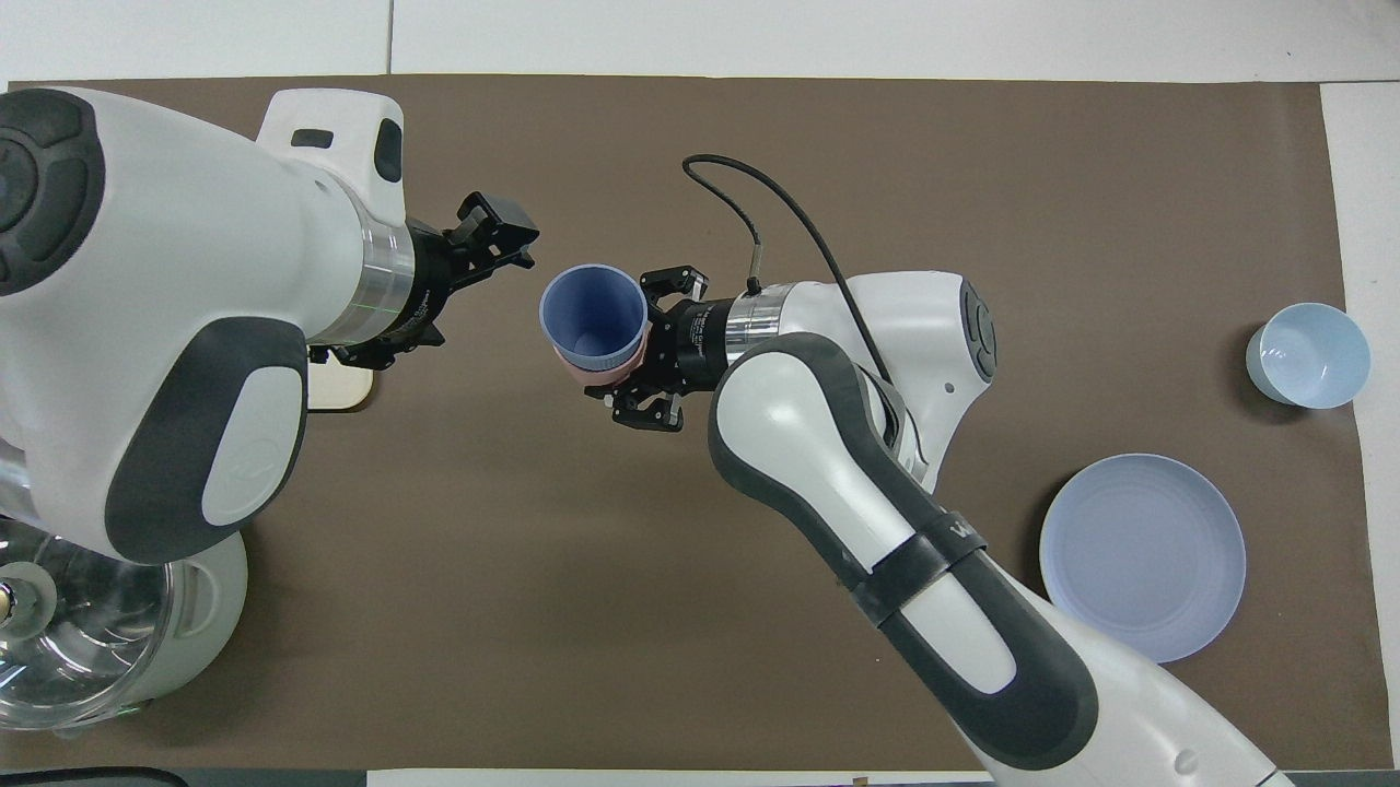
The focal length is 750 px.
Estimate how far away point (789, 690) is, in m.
0.819
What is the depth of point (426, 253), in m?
0.418
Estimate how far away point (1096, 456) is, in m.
0.843
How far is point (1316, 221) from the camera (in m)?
0.881
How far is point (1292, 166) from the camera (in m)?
0.885
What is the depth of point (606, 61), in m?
0.906
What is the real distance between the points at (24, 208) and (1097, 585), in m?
0.915
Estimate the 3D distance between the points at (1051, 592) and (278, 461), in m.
0.770
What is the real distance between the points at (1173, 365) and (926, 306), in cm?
55.7
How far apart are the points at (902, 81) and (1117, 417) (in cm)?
46.5
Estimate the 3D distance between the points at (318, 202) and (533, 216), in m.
0.572
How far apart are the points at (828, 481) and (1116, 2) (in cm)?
86.5
